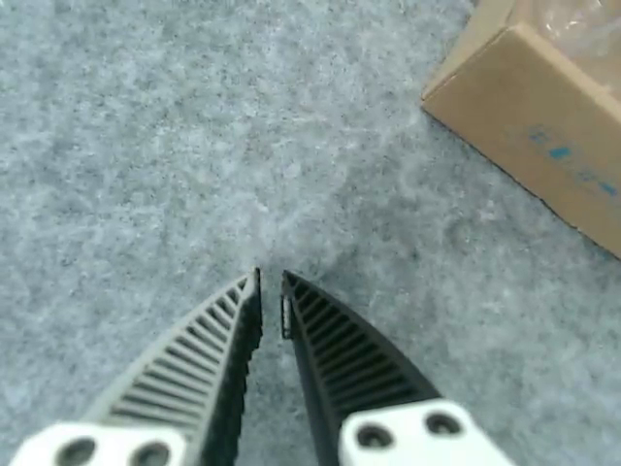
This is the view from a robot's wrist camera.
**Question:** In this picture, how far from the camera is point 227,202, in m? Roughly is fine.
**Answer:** 0.16 m

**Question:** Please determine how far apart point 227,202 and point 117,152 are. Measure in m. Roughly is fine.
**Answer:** 0.04 m

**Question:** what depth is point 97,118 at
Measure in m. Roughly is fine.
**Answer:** 0.16 m

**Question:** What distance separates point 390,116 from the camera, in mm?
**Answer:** 181 mm

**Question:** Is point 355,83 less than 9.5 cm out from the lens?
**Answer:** no

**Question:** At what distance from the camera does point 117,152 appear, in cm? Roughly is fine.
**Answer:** 16 cm

